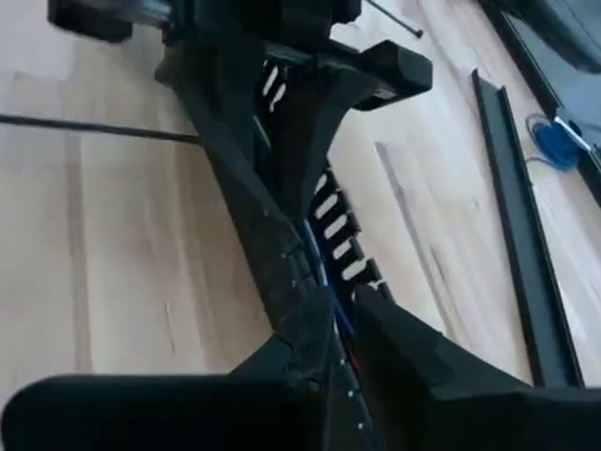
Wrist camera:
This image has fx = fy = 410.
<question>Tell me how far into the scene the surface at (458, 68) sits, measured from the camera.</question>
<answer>I'd estimate 50.2 centimeters.</answer>
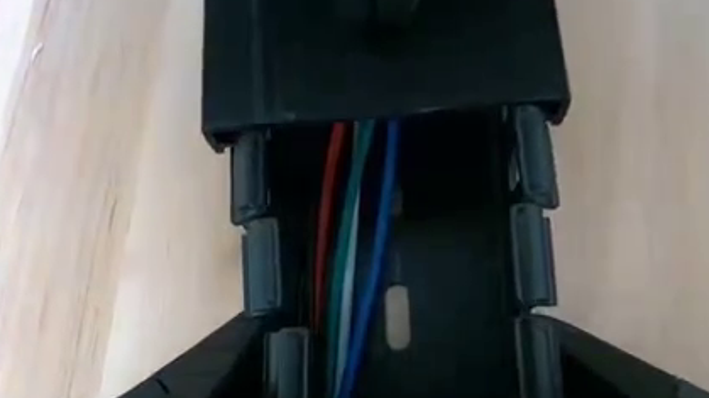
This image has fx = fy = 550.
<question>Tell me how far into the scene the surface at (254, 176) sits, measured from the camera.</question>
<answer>I'd estimate 9.2 centimeters.</answer>
